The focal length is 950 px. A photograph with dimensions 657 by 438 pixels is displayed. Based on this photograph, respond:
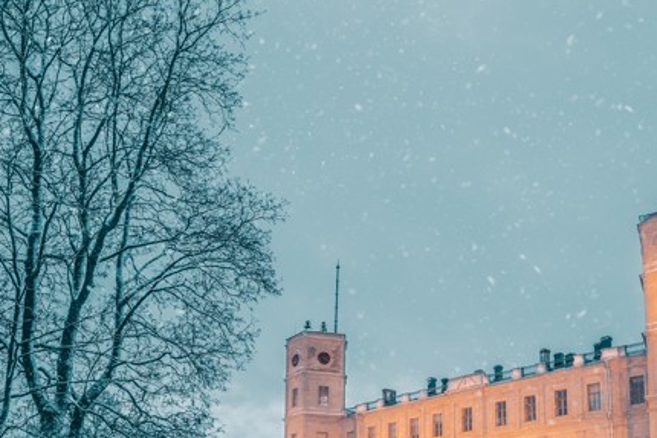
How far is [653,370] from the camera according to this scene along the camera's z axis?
1980 inches

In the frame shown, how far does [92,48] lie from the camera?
47.3ft

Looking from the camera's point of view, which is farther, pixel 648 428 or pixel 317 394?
pixel 317 394

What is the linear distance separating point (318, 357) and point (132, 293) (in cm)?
6026

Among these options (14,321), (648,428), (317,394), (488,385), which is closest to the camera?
(14,321)

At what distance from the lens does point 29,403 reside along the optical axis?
13575 mm

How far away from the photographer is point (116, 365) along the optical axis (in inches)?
530

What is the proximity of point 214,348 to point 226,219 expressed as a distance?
2010mm

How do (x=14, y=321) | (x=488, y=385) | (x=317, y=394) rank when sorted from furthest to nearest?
(x=317, y=394)
(x=488, y=385)
(x=14, y=321)

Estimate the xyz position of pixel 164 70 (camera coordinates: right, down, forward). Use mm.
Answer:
(-2579, -2319, 15083)

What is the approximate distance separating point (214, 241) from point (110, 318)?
2.08m

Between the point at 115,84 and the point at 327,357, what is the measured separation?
60.9 metres

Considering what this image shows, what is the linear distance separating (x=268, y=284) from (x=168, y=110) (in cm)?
313

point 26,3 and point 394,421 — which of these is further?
point 394,421

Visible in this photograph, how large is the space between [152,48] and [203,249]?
329 cm

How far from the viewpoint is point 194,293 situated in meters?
14.9

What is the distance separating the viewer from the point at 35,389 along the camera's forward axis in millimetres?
12644

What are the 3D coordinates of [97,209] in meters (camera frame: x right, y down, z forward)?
(-3.42, -0.13, 14.11)

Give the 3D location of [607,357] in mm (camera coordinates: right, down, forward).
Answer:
(16118, 8044, 54671)

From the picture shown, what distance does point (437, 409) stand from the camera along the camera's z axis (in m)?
65.7

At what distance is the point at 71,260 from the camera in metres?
14.4

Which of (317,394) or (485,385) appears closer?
(485,385)

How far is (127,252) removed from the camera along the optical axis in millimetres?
15030
